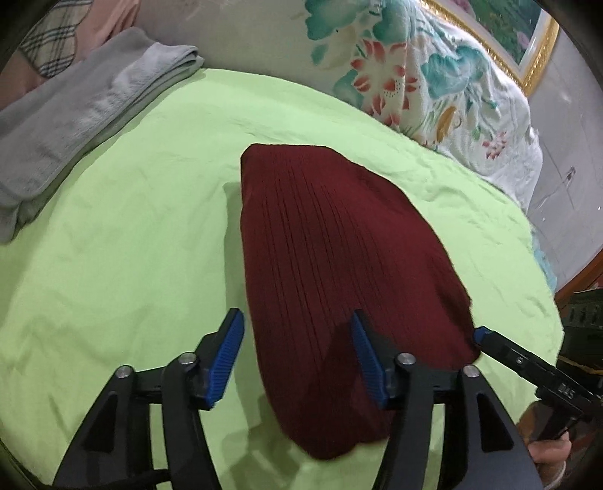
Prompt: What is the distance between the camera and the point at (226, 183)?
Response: Around 0.261 metres

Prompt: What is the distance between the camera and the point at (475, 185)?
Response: Around 0.539 metres

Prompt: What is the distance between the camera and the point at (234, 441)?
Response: Around 0.127 metres

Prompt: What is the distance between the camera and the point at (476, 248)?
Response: Around 0.396 metres

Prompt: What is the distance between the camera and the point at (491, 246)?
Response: Around 0.457 metres

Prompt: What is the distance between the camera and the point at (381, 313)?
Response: Around 0.143 metres

